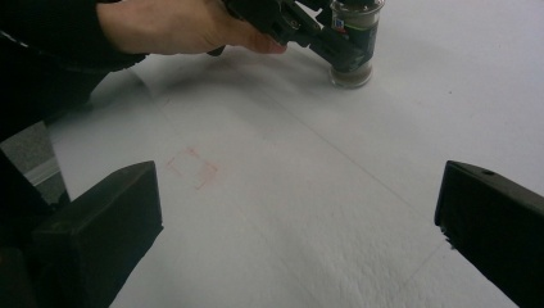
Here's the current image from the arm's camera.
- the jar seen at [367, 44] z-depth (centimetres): 23
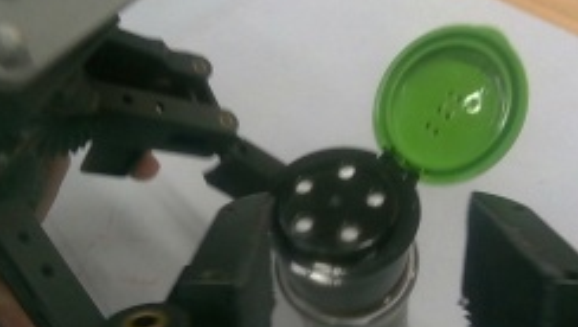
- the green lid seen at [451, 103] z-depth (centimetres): 13
